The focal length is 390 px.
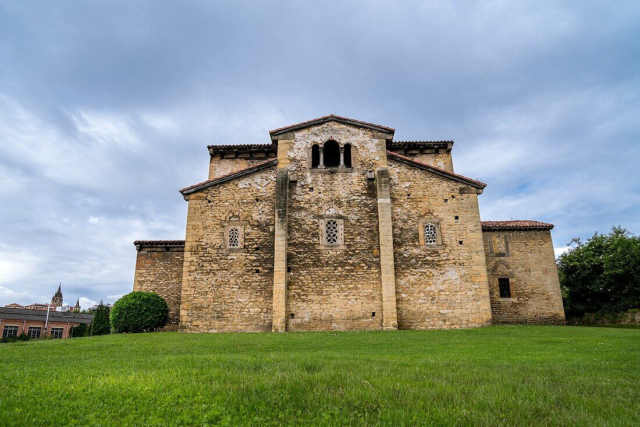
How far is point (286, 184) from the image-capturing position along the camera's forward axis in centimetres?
1969

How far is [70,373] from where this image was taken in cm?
619

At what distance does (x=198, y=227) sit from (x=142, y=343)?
753 centimetres

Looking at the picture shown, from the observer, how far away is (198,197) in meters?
19.8

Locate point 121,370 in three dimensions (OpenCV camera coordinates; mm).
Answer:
(-3306, 2622, 6473)

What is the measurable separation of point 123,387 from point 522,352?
9.02 metres

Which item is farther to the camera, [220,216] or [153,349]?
[220,216]

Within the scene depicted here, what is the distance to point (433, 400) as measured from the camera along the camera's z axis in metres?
4.73

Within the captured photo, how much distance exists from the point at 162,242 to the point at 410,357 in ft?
55.5

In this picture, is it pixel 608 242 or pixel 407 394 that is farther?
pixel 608 242

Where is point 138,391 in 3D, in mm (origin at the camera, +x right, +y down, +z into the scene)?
(-2368, 2319, 5051)

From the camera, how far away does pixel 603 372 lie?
670 cm

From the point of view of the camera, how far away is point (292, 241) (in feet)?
62.0

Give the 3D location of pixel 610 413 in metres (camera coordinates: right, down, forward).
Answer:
(3.15, 2.17, 4.21)

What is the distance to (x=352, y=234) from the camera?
19000 millimetres

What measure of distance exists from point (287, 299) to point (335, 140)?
8548 mm

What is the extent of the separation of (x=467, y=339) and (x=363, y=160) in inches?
409

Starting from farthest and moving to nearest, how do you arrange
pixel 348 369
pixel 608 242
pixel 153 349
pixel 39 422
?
pixel 608 242, pixel 153 349, pixel 348 369, pixel 39 422

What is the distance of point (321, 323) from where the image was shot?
17.9 metres

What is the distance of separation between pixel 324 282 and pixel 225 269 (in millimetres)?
4833

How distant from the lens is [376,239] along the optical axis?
18.8 m

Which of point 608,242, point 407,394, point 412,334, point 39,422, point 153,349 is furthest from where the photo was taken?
point 608,242

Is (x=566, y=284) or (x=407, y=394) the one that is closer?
(x=407, y=394)
